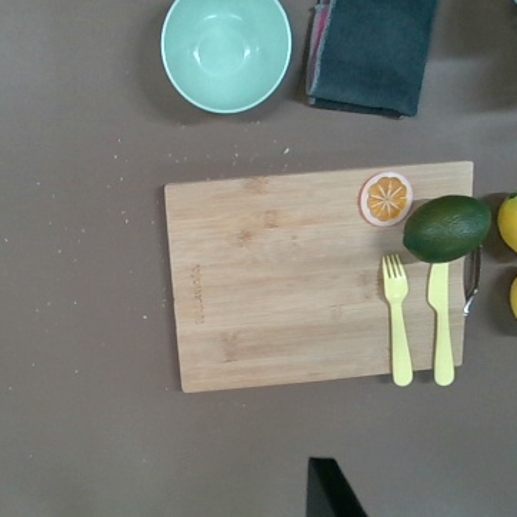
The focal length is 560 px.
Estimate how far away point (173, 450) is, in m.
0.671
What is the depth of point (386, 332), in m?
0.625
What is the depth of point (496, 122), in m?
0.585
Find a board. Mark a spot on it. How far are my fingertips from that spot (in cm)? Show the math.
Where the fingertips would meet: pixel (149, 471), depth ≈ 16.4 cm
Board: pixel (297, 282), depth ≈ 60.5 cm
Ahead = object depth − fingertip depth = 60.5 − 16.4 = 44.1 cm
Right of the fingertips ≈ 13.3 cm
Down from the fingertips ≈ -4.6 cm
Distance = √(ahead² + right² + down²) = √(44.1² + 13.3² + (-4.6)²) = 46.3 cm
